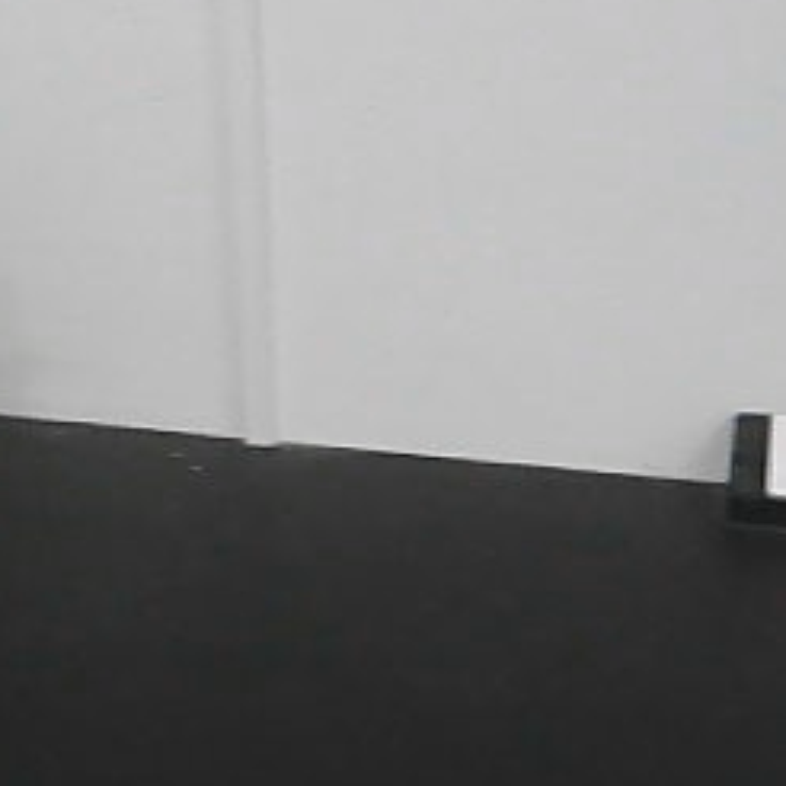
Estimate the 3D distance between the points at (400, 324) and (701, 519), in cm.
31.6
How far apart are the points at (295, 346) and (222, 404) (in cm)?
9.0
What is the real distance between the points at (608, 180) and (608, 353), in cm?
14.5
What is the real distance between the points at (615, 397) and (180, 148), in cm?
43.5
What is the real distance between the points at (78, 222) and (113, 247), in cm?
4.0
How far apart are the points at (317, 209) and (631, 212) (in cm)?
26.8
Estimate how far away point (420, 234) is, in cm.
135.2
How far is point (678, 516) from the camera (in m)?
1.333
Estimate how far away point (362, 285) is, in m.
1.378
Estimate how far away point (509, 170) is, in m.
1.312
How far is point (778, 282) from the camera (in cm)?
130.4
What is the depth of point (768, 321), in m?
1.315
